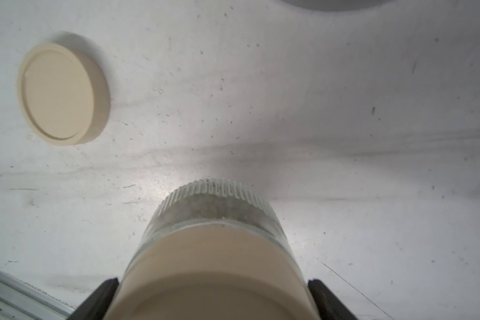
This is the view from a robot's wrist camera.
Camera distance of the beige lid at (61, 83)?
~18.6 cm
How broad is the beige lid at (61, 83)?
~8.2 cm
